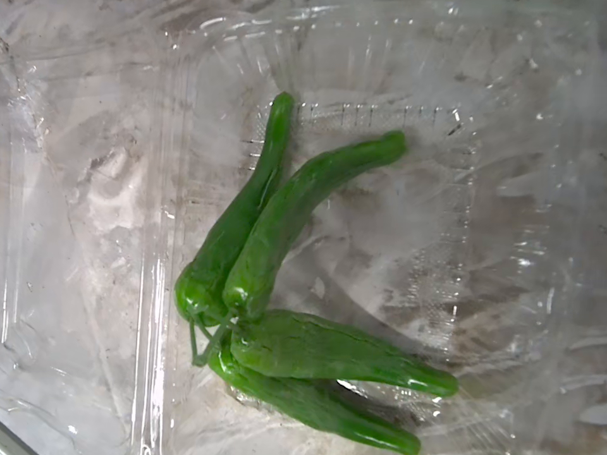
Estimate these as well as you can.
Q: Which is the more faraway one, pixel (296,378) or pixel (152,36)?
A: Pixel (152,36).
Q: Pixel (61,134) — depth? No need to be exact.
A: It's 21 centimetres away.
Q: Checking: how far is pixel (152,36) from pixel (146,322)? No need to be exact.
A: My estimate is 13 centimetres.
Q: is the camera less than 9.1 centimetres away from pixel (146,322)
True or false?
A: False.
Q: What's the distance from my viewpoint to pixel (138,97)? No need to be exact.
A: That's 21 centimetres.
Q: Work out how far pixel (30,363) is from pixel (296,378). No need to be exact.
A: approx 16 centimetres
